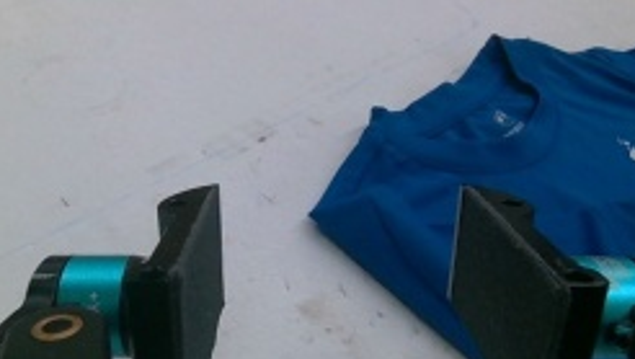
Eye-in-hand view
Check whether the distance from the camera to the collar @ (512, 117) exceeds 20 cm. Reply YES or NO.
YES.

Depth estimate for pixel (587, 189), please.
27.9 cm.

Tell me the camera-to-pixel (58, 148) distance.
24.7 cm.

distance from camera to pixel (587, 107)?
34.0 cm.

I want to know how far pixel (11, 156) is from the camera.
23.8 cm.

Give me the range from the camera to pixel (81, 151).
24.7 cm.

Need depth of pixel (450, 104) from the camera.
31.3 cm.

